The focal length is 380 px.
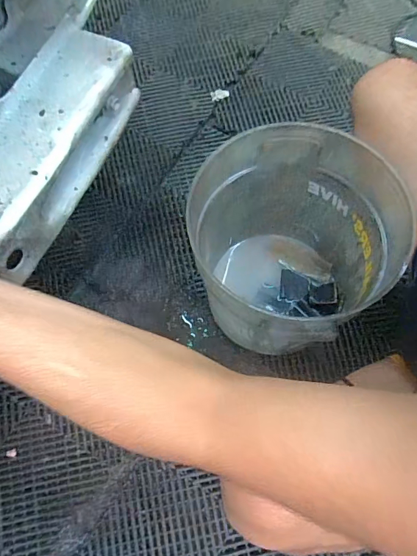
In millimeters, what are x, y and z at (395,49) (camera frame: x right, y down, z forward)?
(500, -588, 1063)

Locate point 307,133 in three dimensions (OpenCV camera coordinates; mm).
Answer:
(152, -210, 597)

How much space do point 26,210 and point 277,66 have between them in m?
0.924

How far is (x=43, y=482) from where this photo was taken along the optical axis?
2.134 ft

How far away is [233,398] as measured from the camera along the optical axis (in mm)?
238

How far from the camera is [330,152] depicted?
1.988 feet

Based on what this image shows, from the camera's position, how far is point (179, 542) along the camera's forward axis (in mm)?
603

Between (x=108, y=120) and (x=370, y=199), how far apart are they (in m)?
0.401

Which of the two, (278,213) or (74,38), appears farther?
(278,213)

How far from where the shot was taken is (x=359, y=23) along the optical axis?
1.101 metres

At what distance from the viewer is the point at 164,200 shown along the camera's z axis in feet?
3.003

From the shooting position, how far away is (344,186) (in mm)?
631

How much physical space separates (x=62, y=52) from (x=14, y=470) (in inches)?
25.88

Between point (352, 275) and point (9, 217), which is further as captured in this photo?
point (352, 275)

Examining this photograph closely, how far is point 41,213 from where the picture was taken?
37.2 centimetres

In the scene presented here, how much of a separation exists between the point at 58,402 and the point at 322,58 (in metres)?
1.127

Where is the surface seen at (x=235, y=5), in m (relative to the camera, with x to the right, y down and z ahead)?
(0.080, -0.746, 1.155)

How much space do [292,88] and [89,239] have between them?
25.19 inches

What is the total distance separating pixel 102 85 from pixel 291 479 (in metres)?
0.396

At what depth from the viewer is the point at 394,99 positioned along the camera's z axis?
0.569 m

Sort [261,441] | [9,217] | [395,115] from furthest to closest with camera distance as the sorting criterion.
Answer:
1. [395,115]
2. [9,217]
3. [261,441]

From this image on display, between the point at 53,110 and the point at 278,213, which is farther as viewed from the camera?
the point at 278,213

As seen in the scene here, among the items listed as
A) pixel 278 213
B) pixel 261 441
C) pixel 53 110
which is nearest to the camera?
pixel 261 441
